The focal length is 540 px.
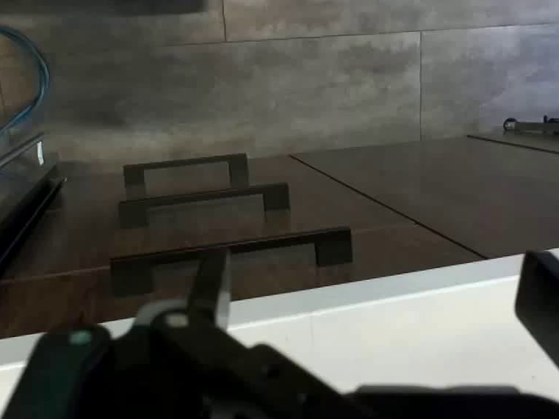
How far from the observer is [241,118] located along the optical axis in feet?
4.56

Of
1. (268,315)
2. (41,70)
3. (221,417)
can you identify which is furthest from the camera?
(41,70)

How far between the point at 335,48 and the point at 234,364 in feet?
4.58

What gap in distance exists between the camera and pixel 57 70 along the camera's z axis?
125.5cm

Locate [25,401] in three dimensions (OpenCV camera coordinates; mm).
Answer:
(-42, 32, 88)

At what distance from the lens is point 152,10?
127.8cm

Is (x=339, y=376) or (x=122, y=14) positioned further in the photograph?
(x=122, y=14)

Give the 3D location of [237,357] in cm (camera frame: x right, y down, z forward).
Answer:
(-0.7, 2.6, 9.5)

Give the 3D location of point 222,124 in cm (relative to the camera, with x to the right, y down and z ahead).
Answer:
(-14.7, -21.8, 138.1)

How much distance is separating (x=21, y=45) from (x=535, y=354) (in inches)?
47.84

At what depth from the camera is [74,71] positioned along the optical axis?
1265 mm

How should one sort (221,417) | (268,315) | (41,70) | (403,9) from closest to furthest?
1. (221,417)
2. (268,315)
3. (41,70)
4. (403,9)

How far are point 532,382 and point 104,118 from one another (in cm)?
111.9

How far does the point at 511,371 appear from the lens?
0.46 meters

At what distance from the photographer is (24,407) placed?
0.09 m

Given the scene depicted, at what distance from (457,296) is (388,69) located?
1.13 metres

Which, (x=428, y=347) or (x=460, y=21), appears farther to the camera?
(x=460, y=21)

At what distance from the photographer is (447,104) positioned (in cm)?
151.9

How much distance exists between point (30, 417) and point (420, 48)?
1.51 m

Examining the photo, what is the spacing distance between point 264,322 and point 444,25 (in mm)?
1301

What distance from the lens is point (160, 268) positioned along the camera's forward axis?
1.717 feet

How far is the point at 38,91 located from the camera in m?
1.25

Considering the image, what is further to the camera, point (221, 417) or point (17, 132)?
point (17, 132)
